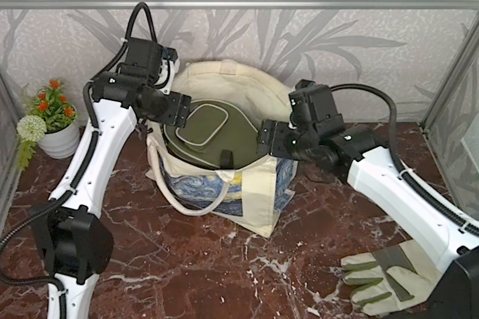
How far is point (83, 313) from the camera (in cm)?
65.1
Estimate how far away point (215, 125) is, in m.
0.973
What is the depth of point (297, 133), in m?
0.746
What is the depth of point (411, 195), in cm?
53.8
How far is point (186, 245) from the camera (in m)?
0.990
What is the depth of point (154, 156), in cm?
88.2
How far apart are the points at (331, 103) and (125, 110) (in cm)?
31.4
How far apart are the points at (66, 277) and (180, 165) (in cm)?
30.1
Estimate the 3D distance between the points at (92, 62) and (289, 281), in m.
0.726
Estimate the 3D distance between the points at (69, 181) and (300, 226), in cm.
60.9
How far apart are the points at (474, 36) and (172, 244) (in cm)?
87.2
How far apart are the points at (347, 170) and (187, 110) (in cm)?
35.8
